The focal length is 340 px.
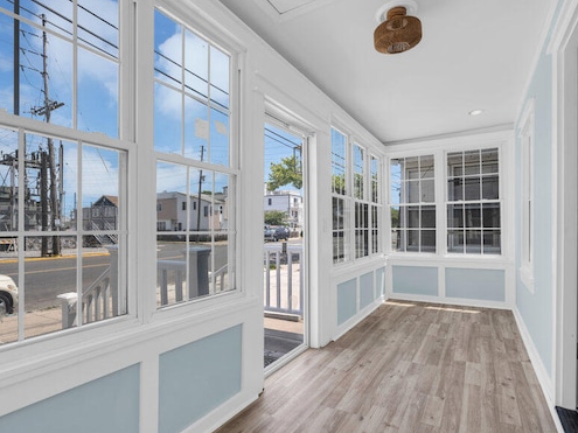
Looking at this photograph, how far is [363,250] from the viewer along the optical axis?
4.90 m

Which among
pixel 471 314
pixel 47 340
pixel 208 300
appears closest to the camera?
pixel 47 340

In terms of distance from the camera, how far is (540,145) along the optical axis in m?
2.85

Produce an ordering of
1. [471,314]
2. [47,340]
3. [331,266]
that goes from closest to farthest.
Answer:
[47,340], [331,266], [471,314]

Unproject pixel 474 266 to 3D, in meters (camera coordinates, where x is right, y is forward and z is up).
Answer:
(2.79, 5.27, -0.76)

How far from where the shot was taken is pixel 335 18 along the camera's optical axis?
2422mm

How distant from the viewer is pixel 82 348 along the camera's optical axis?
1394 mm

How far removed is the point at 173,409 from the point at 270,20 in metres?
2.54

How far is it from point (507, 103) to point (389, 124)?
1370 millimetres

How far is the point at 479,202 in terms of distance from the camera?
17.6ft

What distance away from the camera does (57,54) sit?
1.43 metres

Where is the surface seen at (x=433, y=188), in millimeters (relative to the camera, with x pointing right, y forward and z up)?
(2338, 5676, 446)

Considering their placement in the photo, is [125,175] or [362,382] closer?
[125,175]

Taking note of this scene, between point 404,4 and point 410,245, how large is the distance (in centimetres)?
425

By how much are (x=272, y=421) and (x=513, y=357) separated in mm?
2480

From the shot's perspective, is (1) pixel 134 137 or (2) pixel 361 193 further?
(2) pixel 361 193

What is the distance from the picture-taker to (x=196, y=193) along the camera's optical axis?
209 centimetres

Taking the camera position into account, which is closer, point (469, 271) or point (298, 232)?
point (298, 232)

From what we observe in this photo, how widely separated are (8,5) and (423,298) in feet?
18.9

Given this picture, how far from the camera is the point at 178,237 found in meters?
1.95

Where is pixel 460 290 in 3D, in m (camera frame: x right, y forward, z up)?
(2.64, 5.36, -1.14)

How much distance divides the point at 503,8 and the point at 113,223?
9.07ft

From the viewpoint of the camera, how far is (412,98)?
12.9 feet
